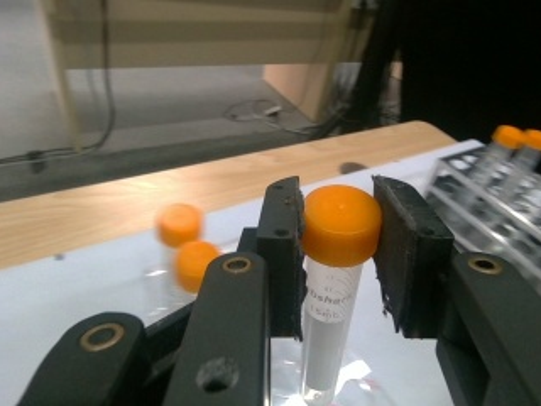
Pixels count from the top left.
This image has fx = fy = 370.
which farther the tube at 330,279 vs point 98,17 ... Point 98,17
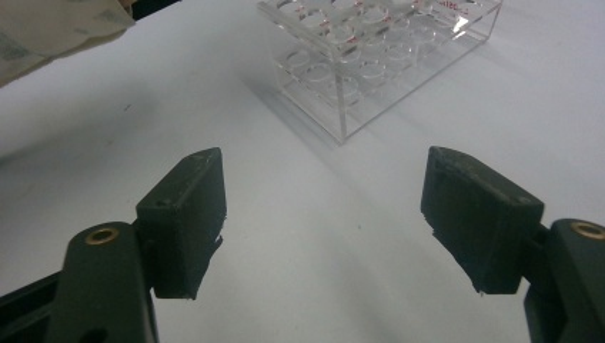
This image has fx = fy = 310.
which farther point 217,42 vs point 561,265 ... Point 217,42
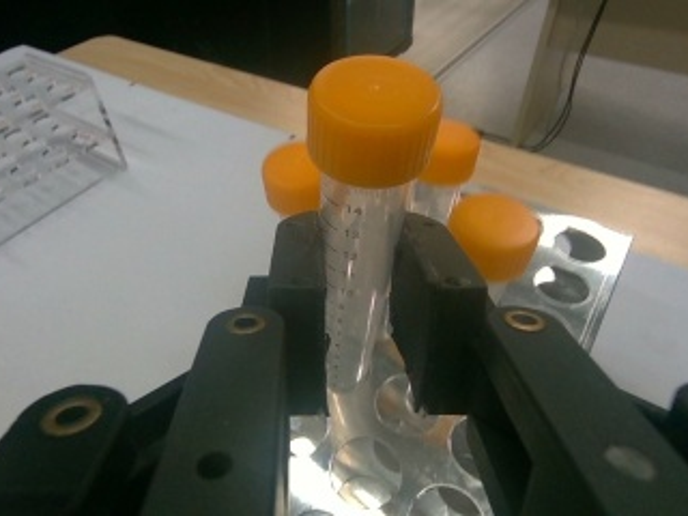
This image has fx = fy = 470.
which farther point 478,291 vs point 56,368 ... Point 56,368
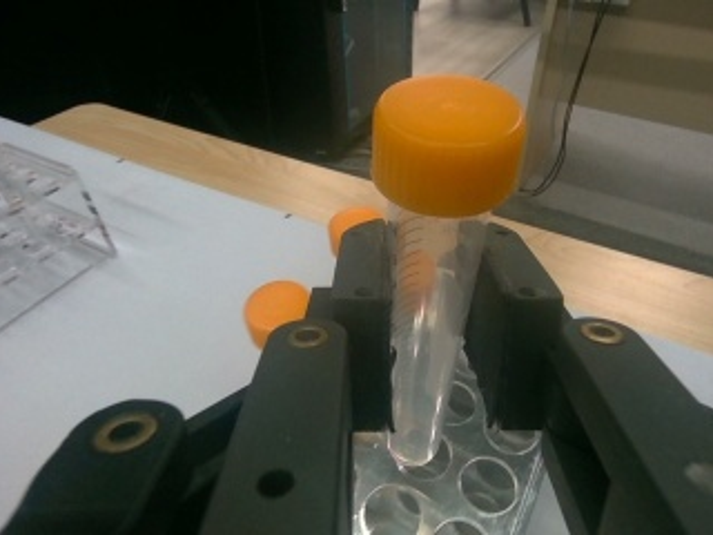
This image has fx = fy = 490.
which farther point 76,166 vs point 94,253 ... Point 76,166
